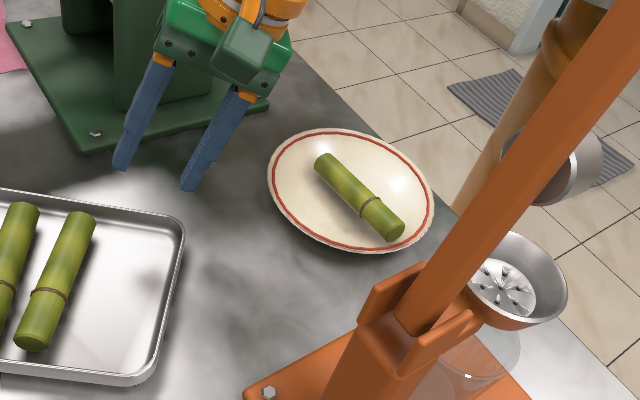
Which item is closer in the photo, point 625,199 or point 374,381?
point 374,381

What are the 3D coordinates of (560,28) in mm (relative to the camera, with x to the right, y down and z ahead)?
(339, -242, 835)

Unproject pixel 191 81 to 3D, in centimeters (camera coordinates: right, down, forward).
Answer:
(-13.1, -12.1, 60.5)

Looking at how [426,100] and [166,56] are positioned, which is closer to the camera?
[166,56]

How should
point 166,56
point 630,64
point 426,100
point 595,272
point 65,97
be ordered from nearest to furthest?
point 630,64
point 166,56
point 65,97
point 595,272
point 426,100

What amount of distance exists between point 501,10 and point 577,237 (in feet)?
3.800

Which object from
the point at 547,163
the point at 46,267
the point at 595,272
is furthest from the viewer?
the point at 595,272

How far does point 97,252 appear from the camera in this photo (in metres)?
0.483

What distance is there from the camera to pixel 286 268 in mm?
520

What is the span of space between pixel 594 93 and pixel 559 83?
0.013 metres

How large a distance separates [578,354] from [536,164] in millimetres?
380

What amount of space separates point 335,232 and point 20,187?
280 mm

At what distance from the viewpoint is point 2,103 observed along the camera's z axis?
578mm

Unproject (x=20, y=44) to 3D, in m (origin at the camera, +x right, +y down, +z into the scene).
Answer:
(-0.316, -0.164, 0.626)

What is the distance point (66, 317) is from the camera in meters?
0.439

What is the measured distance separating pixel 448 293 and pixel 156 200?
35.0 centimetres

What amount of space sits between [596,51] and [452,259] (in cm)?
9.9

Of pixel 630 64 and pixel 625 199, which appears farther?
pixel 625 199

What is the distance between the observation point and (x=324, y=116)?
0.681 meters

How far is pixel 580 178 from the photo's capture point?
8.79 inches

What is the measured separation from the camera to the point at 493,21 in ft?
8.447

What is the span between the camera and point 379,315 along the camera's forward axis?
11.57 inches

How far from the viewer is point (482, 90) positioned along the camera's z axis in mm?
2297
